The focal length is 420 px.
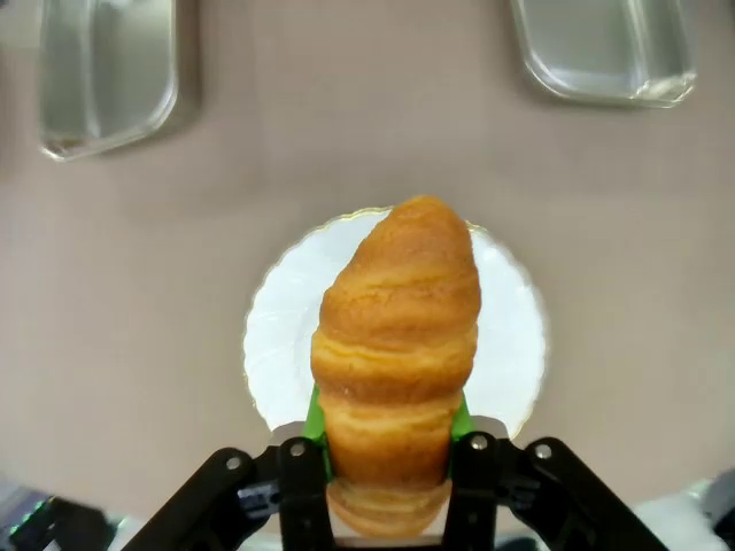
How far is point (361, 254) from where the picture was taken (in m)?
0.115

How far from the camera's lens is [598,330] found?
288 mm

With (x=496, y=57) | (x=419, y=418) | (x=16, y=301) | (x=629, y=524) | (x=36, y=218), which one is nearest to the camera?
(x=629, y=524)

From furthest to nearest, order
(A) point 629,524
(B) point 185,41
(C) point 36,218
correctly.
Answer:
(C) point 36,218
(B) point 185,41
(A) point 629,524

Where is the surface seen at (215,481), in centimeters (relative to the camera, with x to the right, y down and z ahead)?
(-3.9, 5.1, 9.3)

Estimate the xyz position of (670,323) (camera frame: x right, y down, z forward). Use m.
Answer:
(0.252, 0.033, 0.282)

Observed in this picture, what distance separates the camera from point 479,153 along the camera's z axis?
263mm

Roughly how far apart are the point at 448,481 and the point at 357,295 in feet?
0.213

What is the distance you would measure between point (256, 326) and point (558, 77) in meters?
0.281

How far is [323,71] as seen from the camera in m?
0.256

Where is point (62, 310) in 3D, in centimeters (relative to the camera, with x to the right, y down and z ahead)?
(-28.8, 2.5, 31.7)

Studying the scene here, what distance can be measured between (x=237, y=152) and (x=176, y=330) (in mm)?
150

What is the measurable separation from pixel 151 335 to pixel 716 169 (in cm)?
49.4

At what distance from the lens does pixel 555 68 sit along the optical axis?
0.797ft

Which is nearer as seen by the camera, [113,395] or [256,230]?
[256,230]

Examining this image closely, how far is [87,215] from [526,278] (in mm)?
354

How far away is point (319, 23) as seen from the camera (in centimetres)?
24.6

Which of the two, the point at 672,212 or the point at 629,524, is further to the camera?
the point at 672,212

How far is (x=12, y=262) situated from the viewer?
12.19 inches

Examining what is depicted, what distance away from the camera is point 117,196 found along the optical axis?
0.287 m

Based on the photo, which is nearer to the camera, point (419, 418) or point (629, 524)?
point (629, 524)

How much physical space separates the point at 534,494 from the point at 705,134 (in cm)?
32.4

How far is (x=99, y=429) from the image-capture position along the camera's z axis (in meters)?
0.348
